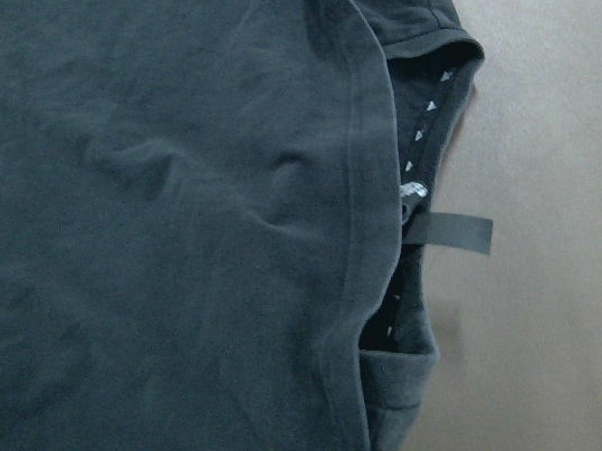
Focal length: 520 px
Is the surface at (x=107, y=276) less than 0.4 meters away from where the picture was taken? Yes.
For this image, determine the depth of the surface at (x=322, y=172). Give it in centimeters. About 24.7 centimeters from the camera.
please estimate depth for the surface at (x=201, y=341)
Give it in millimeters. Roughly 239 millimeters.
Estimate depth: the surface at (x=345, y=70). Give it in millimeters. The camera is 264 millimeters from the surface at (x=345, y=70).
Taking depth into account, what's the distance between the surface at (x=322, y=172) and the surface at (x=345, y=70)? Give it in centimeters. I get 5.9 centimeters.
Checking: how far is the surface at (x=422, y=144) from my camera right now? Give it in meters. Maybe 0.245 meters.
